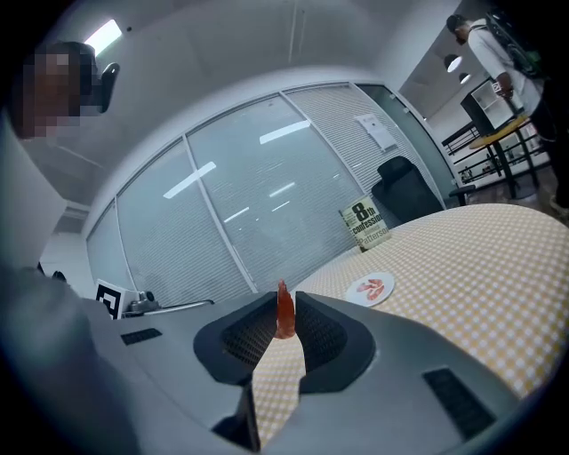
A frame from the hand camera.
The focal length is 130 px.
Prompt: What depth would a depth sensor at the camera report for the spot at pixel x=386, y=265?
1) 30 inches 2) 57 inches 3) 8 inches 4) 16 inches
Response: 4

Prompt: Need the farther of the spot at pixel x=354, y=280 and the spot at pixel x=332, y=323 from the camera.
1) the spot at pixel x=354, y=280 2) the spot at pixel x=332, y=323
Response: 1

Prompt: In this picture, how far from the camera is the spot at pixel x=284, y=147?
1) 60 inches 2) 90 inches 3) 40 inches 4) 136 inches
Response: 3

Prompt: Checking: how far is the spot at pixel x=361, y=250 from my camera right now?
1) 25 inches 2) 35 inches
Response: 1

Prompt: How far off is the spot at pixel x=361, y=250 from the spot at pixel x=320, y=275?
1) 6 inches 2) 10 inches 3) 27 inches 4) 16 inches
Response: 2

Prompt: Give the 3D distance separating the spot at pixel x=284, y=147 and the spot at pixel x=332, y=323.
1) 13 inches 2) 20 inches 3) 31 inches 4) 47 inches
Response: 4

